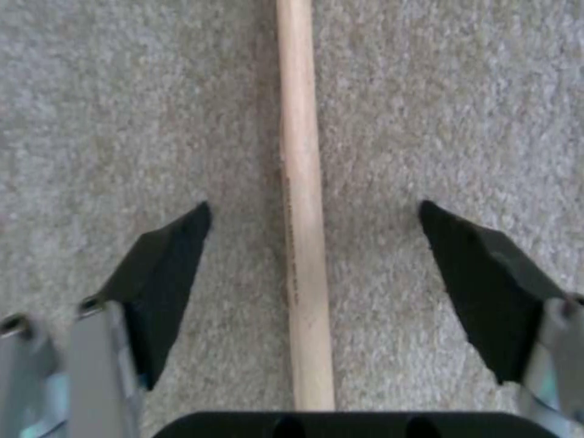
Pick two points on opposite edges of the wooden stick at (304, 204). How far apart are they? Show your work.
True size ≈ 1.4 cm
Opposite edges: (284, 206), (321, 204)
Apparent size = √((321 − 284)² + (206 − 204)²) = 37 px
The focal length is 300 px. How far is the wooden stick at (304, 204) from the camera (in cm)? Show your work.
Depth = focal length × true size / apparent size = 300 × 1.4 / 37 = 11.4 cm
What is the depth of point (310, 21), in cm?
10.7
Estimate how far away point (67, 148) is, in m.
0.114
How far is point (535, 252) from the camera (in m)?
0.124
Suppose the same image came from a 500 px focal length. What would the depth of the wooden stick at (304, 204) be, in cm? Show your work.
Depth = focal length × true size / apparent size = 500 × 1.4 / 37 = 18.9 cm
